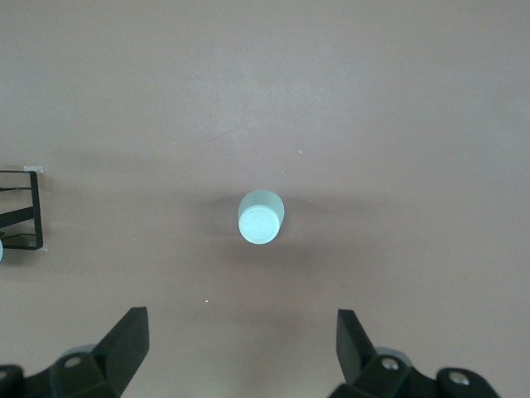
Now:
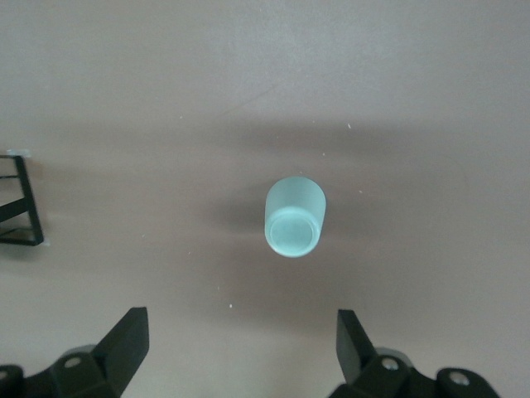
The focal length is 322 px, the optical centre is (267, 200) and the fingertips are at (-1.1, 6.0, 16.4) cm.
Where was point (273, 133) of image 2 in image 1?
[245, 156]
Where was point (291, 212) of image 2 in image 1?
[259, 209]
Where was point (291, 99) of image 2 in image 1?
[258, 132]
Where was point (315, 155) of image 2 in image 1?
[276, 173]
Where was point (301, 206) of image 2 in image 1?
[266, 205]
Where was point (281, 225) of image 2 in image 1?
[251, 218]
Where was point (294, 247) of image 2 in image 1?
[260, 235]
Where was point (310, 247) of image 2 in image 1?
[272, 236]
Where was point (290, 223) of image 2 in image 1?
[257, 217]
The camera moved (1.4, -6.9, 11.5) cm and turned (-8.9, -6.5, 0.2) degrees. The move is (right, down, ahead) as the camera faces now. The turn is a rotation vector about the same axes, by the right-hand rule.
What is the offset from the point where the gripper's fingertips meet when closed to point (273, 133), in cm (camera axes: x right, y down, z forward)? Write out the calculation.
Same point in image 1: (245, 156)
Lens distortion: small
With the camera's turn undone = (245, 156) rotated by (8.9, 6.5, -0.2) degrees = (281, 104)
Shift in y = 104 - 133 = -29 px
Pixels from centre = 104 - 200 = -96 px
Depth = (focal length * move down - pixels from centre * move ahead) / shift = (322 * (-6.9) - (-96) * 11.5) / (-29) = (-2221.8 - (-1104)) / (-29) = -1117.8 / (-29) = 38.5 cm
Right of the camera = (x - centre x) * depth / focal length = (273 - 267) * 38.5 / 322 = 0.7 cm
Down from the camera = (y - centre y) * depth / focal length = (133 - 200) * 38.5 / 322 = -8.0 cm
From the fingertips = (right, down, depth) - fingertips = (0.7, -8.0, 38.5) - (-1.1, 6.0, 16.4) = (1.8, -14.0, 22.1) cm
Between the fingers? no
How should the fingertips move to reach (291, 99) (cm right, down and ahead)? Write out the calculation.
Same point in image 1: (258, 132)
Lens distortion: small
With the camera's turn undone = (258, 132) rotated by (8.9, 6.5, -0.2) degrees = (295, 77)
Shift in y = 77 - 99 = -22 px
Pixels from centre = 77 - 200 = -123 px
Depth = (focal length * move down - pixels from centre * move ahead) / shift = (322 * (-6.9) - (-123) * 11.5) / (-22) = (-2221.8 - (-1414.5)) / (-22) = -807.3 / (-22) = 36.7 cm
Right of the camera = (x - centre x) * depth / focal length = (291 - 267) * 36.7 / 322 = 2.7 cm
Down from the camera = (y - centre y) * depth / focal length = (99 - 200) * 36.7 / 322 = -11.5 cm
From the fingertips = (right, down, depth) - fingertips = (2.7, -11.5, 36.7) - (-1.1, 6.0, 16.4) = (3.8, -17.5, 20.3) cm
Between the fingers? no
